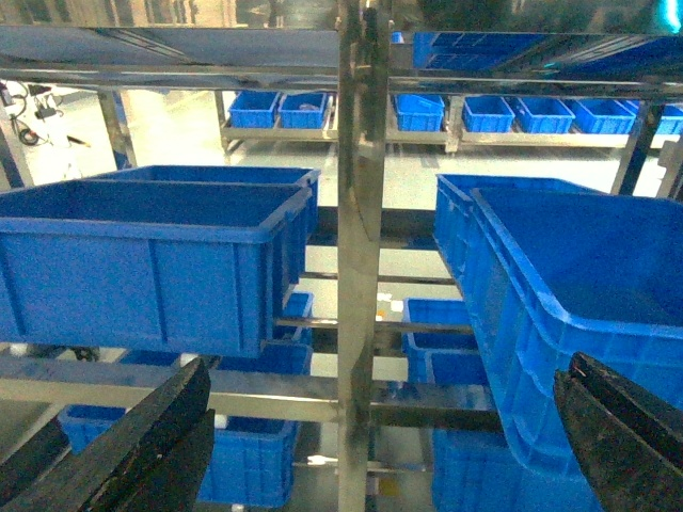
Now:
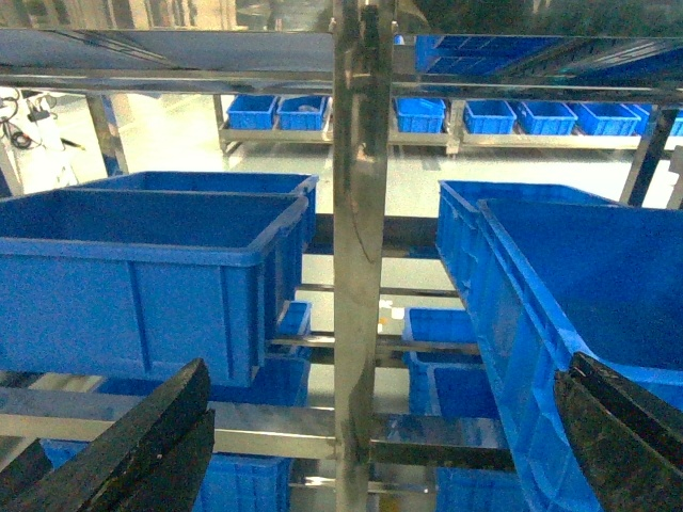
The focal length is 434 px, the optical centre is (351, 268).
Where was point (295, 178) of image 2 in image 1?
[297, 172]
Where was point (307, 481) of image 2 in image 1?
[310, 461]
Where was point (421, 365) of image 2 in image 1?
[418, 351]
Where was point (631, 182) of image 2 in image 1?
[621, 176]
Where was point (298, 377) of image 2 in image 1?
[300, 362]
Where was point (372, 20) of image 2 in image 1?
[372, 20]
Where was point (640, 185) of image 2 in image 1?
[629, 178]
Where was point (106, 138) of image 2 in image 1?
[116, 133]
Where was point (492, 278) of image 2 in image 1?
[483, 260]
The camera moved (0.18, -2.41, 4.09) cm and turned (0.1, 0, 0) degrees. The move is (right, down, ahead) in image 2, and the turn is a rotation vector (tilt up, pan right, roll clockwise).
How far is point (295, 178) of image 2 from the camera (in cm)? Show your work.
In image 1: (297, 172)
Lens distortion: small
Without the rotation = (297, 172) rotated by (-0.1, 0, 0) degrees = (297, 173)
Disparity in y = 173 − 178 = -5 px, too small to triangulate
Depth by eye ≈ 104.5 cm
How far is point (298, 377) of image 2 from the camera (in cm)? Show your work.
In image 1: (300, 362)
Lens distortion: small
Without the rotation = (300, 362) rotated by (-0.1, 0, 0) degrees = (300, 363)
Disparity in y = 363 − 377 = -14 px
Pixels from centre = 363 − 268 = 95 px
Depth = (focal length × move down − pixels from centre × move ahead) / disparity = (434 × (-2.41) − 95 × 4.09) / (-14) = (-1045.94 − 388.55) / (-14) = -1434.49 / (-14) = 102.5 cm
